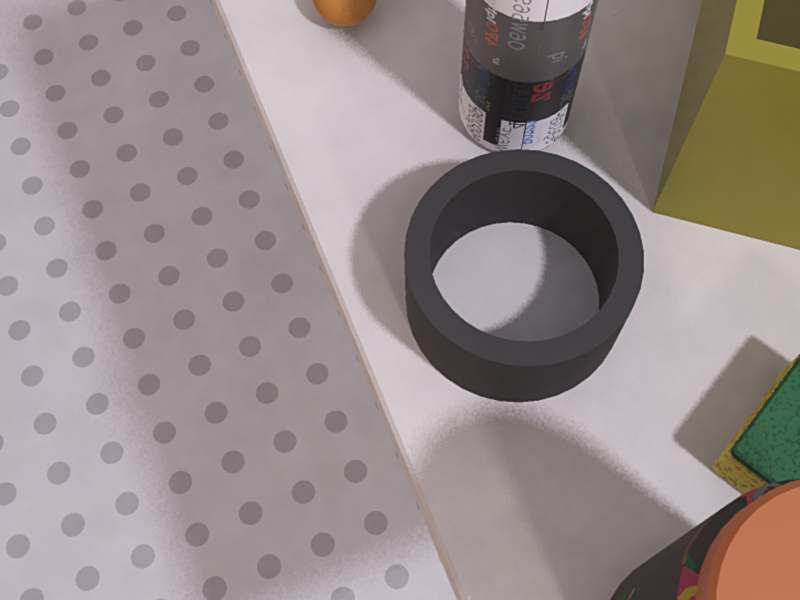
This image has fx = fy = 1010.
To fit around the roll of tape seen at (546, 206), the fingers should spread 95 mm.
